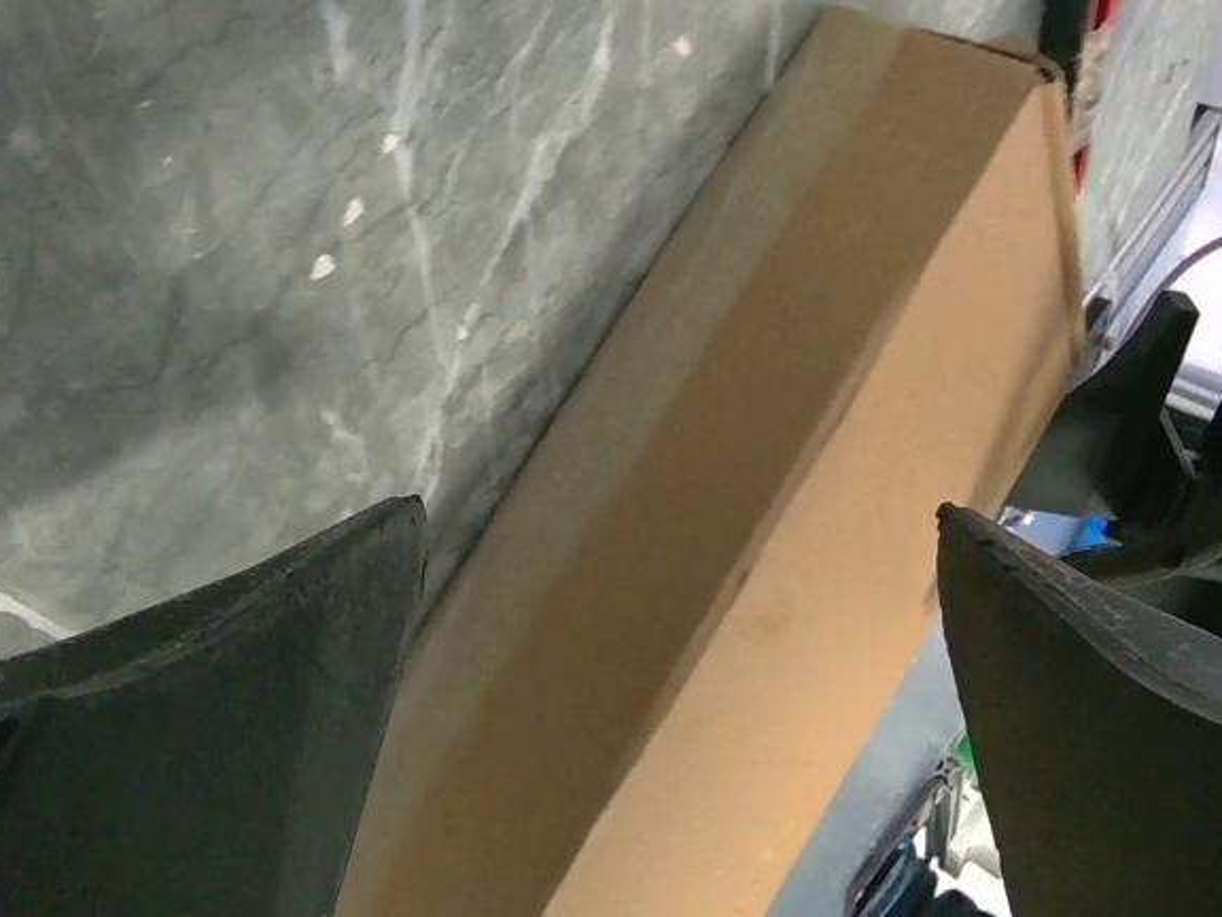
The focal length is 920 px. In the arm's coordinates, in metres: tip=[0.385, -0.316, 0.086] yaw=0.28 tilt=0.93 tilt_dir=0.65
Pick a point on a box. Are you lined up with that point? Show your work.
Box: pixel (675, 629)
Where the gripper would land if it went straight down: (425, 381)
Offset right in the picture ≈ 0.014 m
Offset up in the picture ≈ -0.047 m
Picture right, in the arm's axes = (cos(yaw), sin(yaw)) = (cos(0.28), sin(0.28)) = (0.961, 0.276)
Picture up, in the arm's axes = (-sin(yaw), cos(yaw)) = (-0.276, 0.961)
Move = offset right × picture right + offset up × picture up = 0.014 × (0.961, 0.276) + (-0.047) × (-0.276, 0.961) = (0.026, -0.041) m
Target = tip + move = (0.385, -0.316) + (0.026, -0.041) = (0.411, -0.357) m
Length of the move = √(0.026² + (-0.041)²) = 0.049 m
Lined up (within 0.02 m)? 0.049 ≥ 0.02, so no
